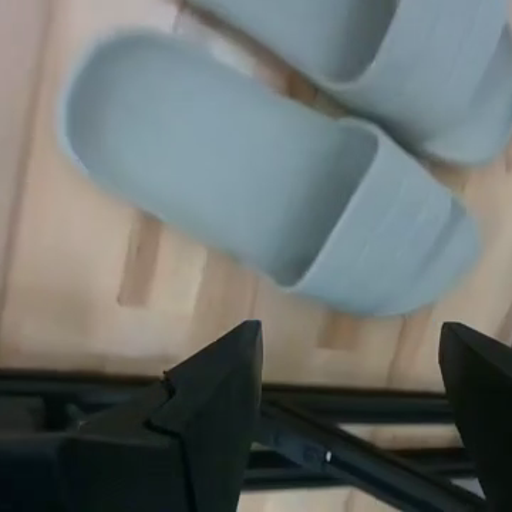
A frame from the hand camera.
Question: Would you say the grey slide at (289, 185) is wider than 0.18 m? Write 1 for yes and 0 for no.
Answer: 0

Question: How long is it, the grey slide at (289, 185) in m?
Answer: 0.249 m

